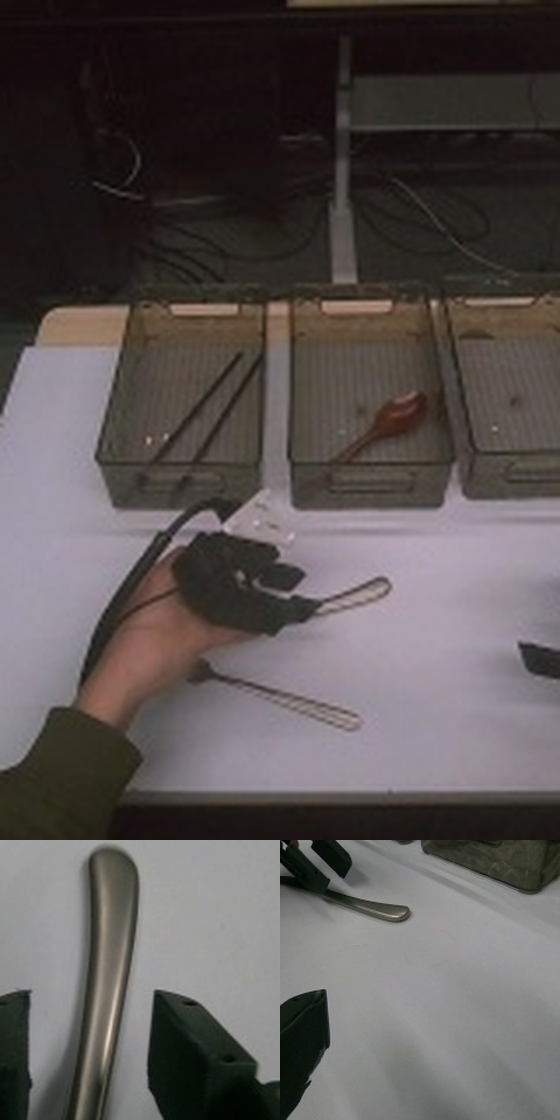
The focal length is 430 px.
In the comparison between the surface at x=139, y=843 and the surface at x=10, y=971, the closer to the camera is the surface at x=10, y=971.
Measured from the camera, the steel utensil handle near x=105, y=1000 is 13.8 centimetres away.
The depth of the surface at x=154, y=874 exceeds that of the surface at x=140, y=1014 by 2.7 centimetres.
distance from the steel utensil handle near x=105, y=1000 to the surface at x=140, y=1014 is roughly 1.2 centimetres
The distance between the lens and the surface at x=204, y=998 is 14.9 centimetres.
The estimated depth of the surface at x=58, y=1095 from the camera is 12.1 centimetres.
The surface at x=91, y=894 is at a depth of 15.6 centimetres.
